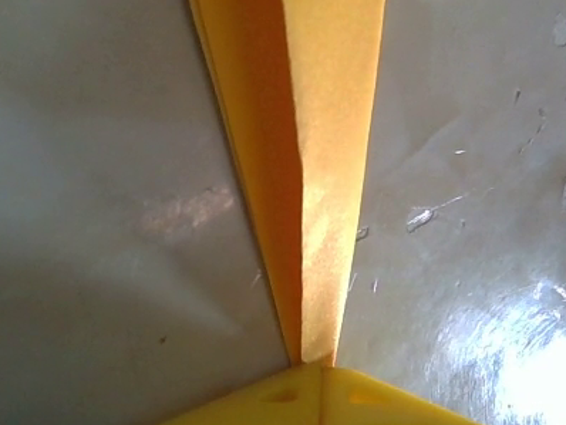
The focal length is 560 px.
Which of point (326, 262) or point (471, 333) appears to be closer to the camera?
point (326, 262)

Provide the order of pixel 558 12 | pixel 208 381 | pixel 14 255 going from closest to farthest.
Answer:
pixel 14 255 < pixel 208 381 < pixel 558 12

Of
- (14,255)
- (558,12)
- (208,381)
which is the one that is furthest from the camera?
(558,12)

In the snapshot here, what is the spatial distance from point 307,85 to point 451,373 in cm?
8.2

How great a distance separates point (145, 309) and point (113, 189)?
0.054ft

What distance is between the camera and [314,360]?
0.09 m

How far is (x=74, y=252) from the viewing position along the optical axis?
0.06m

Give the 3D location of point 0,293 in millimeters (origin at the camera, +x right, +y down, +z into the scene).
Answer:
(-30, 9, 61)

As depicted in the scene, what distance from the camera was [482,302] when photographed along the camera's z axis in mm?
124

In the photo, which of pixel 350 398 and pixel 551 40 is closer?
pixel 350 398

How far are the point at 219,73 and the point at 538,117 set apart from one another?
82 millimetres

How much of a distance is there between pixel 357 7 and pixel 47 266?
5.0 cm

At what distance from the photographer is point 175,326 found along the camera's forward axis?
0.07 metres

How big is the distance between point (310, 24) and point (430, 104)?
0.04 m

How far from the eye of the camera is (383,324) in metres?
0.10

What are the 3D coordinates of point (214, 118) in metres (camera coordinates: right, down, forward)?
(-0.009, -0.012, 0.071)

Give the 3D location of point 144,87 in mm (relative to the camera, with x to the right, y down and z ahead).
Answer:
(-16, -14, 64)

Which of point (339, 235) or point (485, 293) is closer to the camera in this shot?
point (339, 235)

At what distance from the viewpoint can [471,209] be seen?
0.11m

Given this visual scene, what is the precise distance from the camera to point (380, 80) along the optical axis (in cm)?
8.7

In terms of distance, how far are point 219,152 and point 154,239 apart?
1.4cm

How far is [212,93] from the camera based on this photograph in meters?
0.07

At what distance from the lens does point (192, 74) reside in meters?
0.07
